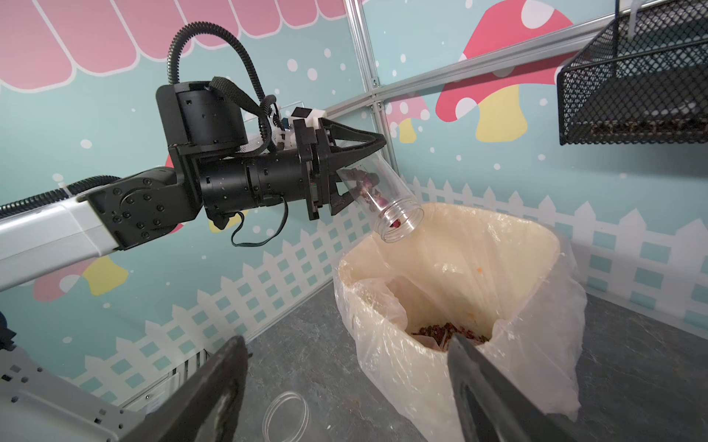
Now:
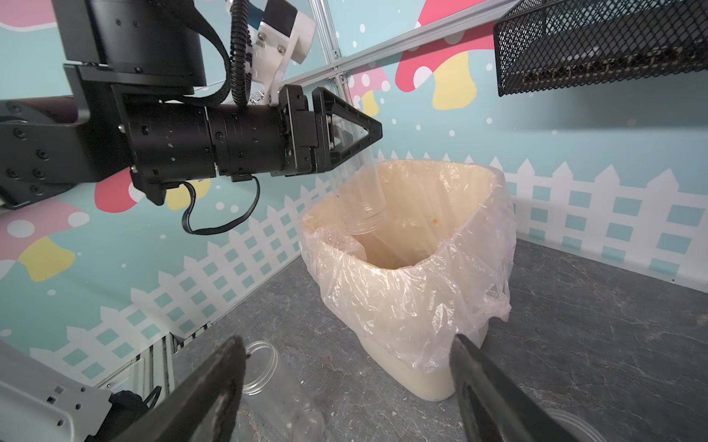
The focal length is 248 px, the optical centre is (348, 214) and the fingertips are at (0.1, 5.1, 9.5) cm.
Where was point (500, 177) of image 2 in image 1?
[563, 242]
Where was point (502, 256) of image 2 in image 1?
[569, 342]
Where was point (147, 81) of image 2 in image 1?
[216, 148]
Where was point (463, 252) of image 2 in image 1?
[524, 339]
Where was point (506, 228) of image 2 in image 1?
[573, 307]
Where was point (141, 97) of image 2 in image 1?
[208, 159]
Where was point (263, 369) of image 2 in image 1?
[294, 428]
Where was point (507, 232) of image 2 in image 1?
[575, 312]
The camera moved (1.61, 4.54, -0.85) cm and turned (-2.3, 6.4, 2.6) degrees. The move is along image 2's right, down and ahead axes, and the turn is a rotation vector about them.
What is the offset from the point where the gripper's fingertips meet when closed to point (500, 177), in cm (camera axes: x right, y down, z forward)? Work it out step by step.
Match in image 1: (563, 242)
Lens distortion: small, but non-square pixels can throw off triangulation
Estimated depth ≈ 27.9 cm
Right of the camera ≈ 17.1 cm
Down from the camera ≈ -3.9 cm
Offset = (right, down, depth) − fingertips = (17.1, -3.9, 27.9) − (0.1, 5.1, 9.5) = (17.0, -9.0, 18.4) cm
Between the fingers? no
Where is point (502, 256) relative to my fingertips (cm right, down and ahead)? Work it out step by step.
Match in image 1: (569, 342)
Lens distortion: small, but non-square pixels can throw off triangulation
Estimated depth ≈ 24.1 cm
Right of the camera ≈ 15.0 cm
Down from the camera ≈ 3.9 cm
Offset = (right, down, depth) − fingertips = (15.0, 3.9, 24.1) − (0.1, 5.1, 9.5) = (14.9, -1.2, 14.6) cm
Between the fingers? no
